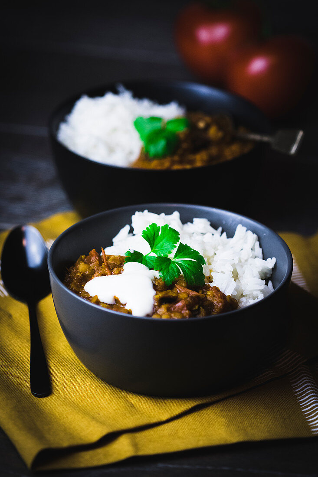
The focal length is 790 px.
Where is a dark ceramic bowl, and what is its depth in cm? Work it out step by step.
Location: (168, 339)
Edges: (54, 301), (283, 333)
Apparent size = √((283 − 54)² + (333 − 301)²) = 231 px
Physical size ≈ 12.4 cm
Depth = focal length × physical size / apparent size = 790 × 12.4 / 231 = 42.4 cm
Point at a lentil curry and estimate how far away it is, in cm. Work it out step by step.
Location: (162, 297)
Edges: (68, 270), (234, 309)
Apparent size = √((234 − 68)² + (309 − 270)²) = 171 px
Physical size ≈ 9.5 cm
Depth = focal length × physical size / apparent size = 790 × 9.5 / 171 = 43.9 cm
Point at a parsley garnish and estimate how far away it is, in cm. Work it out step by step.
Location: (165, 262)
Edges: (142, 235), (204, 277)
Apparent size = √((204 − 142)² + (277 − 235)²) = 75 px
Physical size ≈ 4.3 cm
Depth = focal length × physical size / apparent size = 790 × 4.3 / 75 = 45.3 cm
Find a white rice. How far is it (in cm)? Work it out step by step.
Location: (217, 252)
Edges: (128, 224), (270, 276)
Apparent size = √((270 − 128)² + (276 − 224)²) = 151 px
Physical size ≈ 9.1 cm
Depth = focal length × physical size / apparent size = 790 × 9.1 / 151 = 47.6 cm
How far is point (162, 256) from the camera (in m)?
0.459
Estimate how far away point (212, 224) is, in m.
0.510
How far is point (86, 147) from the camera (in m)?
0.638
